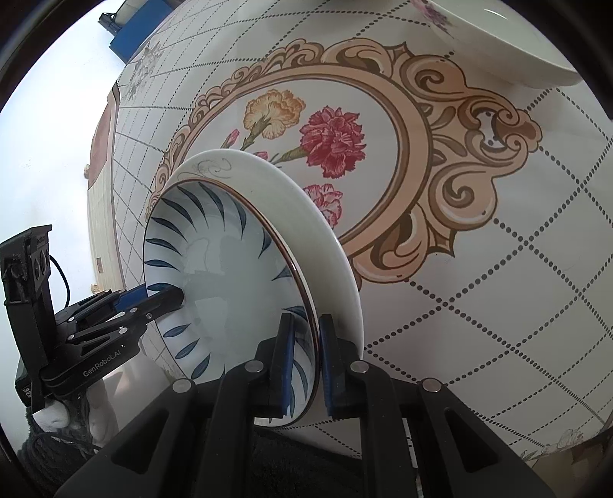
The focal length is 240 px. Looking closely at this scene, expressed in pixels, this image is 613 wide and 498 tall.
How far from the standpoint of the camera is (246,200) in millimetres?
108

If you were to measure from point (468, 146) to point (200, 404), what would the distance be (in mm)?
171

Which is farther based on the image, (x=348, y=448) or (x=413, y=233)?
(x=348, y=448)

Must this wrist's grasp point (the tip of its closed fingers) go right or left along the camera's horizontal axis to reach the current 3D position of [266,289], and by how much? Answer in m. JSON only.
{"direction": "left", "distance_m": 0.024}

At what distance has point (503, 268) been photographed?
0.326 feet

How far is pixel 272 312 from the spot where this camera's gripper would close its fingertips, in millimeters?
23

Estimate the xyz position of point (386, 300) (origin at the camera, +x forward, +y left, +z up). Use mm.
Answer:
(139, -51, -25)

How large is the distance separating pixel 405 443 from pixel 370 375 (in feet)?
0.098

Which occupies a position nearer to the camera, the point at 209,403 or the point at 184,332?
the point at 209,403

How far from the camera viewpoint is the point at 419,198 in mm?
118

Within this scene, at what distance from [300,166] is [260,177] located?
53 millimetres

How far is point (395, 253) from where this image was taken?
5.19 inches

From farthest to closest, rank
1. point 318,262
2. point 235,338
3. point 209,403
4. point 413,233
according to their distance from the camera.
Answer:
point 235,338 → point 413,233 → point 318,262 → point 209,403

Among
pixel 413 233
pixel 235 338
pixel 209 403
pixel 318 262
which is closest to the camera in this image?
pixel 209 403

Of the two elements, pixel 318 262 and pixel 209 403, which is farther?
pixel 318 262

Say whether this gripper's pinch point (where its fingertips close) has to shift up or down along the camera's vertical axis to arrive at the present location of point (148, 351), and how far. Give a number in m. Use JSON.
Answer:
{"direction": "down", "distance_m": 0.158}

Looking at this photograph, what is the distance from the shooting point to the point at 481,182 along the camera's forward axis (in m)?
0.098

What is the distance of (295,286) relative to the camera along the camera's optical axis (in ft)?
0.411

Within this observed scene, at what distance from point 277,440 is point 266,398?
23.1 cm

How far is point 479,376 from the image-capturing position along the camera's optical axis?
113 millimetres

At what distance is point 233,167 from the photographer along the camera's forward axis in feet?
0.378

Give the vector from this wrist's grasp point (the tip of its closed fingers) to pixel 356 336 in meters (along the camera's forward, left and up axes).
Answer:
(-0.029, -0.022, 0.002)

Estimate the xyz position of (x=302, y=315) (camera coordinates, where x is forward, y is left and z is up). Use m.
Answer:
(0.123, 0.001, -0.029)

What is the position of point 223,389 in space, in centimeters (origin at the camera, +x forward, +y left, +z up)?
(6.3, 2.5, -4.1)

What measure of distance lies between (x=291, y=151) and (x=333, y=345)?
4.98 inches

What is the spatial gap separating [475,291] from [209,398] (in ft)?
0.464

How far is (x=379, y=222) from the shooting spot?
13.3 cm
